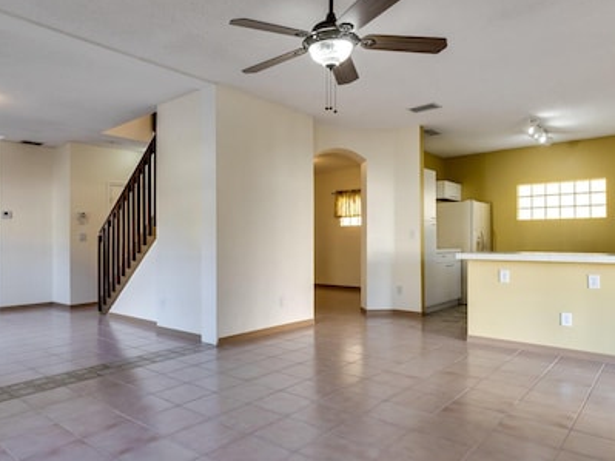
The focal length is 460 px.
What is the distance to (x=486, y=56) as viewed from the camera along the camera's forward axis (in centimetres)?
444

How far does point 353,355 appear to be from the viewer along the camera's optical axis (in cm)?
473

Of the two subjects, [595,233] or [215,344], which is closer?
[215,344]

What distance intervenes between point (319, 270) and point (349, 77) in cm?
800

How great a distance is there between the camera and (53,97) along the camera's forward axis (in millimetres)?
5049

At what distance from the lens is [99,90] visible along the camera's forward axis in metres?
4.85

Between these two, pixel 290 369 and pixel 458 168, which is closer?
pixel 290 369

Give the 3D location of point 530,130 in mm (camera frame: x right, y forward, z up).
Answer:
(3205, 7087, 1458)

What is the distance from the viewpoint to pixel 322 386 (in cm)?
371

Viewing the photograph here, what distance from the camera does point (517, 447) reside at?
9.02ft

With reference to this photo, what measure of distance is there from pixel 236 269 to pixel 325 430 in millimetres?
2596

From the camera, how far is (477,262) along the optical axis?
548 cm

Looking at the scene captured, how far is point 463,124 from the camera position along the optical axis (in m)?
7.09

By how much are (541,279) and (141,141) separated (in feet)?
20.0

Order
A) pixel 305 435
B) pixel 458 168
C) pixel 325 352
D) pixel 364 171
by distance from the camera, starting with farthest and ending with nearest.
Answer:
1. pixel 458 168
2. pixel 364 171
3. pixel 325 352
4. pixel 305 435

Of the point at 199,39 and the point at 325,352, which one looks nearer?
the point at 199,39

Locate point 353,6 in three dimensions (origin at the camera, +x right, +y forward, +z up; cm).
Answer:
(23, 251, 120)

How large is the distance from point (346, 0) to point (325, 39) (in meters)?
0.65

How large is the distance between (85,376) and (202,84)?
3.16 metres

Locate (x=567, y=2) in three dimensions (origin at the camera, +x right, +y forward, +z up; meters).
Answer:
(1.81, 3.46, 1.61)

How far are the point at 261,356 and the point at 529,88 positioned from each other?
4226mm

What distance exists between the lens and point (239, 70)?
451cm

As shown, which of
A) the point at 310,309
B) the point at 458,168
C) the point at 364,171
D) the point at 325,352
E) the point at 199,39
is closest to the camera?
the point at 199,39
